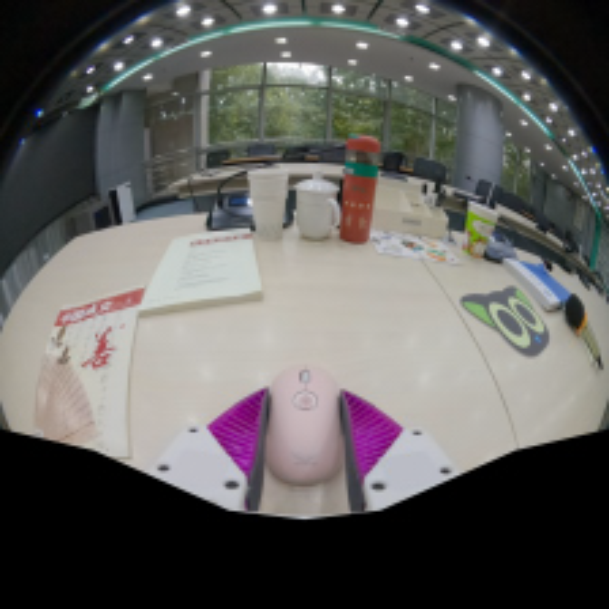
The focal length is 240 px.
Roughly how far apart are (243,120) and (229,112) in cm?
39.2

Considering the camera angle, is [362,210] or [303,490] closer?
[303,490]

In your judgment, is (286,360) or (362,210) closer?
(286,360)

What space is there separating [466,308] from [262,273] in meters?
0.33

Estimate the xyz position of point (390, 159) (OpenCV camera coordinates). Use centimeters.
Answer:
(103.4, -175.4, 236.1)

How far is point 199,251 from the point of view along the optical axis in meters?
0.40

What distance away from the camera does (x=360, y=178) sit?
1.280 feet

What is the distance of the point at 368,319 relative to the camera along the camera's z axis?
28.8 centimetres

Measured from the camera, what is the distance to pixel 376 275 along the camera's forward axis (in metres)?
0.37

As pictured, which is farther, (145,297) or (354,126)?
(354,126)

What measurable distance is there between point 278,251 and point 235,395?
29.1 cm

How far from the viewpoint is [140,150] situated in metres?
3.20

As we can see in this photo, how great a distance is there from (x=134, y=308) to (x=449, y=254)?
2.069 ft

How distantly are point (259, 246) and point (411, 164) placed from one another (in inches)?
227.77

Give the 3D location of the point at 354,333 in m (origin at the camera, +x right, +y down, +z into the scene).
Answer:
(0.057, 0.034, 0.268)

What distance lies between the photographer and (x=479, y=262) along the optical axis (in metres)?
0.46

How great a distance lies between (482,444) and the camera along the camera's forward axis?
0.14 m

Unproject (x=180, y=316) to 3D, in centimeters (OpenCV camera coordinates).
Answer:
(-15.9, 1.7, 27.7)

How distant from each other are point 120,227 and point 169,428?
0.80m

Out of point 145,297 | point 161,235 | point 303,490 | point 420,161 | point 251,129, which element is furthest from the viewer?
point 251,129

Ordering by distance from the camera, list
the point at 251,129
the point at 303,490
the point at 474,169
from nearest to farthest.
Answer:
the point at 303,490 < the point at 474,169 < the point at 251,129

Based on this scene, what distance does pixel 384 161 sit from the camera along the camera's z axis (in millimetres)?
2379

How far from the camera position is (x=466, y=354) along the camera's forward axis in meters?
0.24
